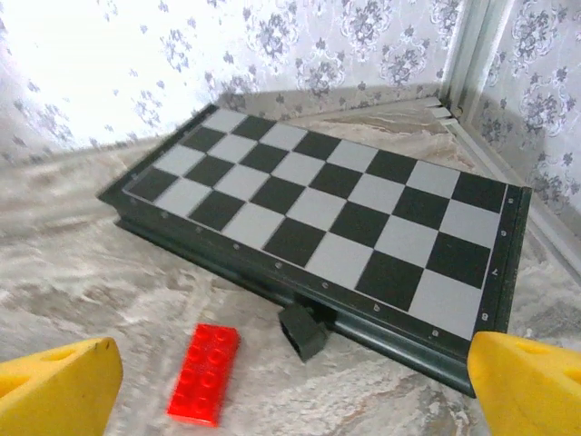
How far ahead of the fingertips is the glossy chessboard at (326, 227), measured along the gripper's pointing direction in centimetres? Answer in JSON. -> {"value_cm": 19.3}
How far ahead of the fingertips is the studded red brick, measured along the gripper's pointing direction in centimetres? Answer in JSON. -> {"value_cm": 10.4}
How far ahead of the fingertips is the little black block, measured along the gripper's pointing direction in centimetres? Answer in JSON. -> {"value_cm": 12.3}
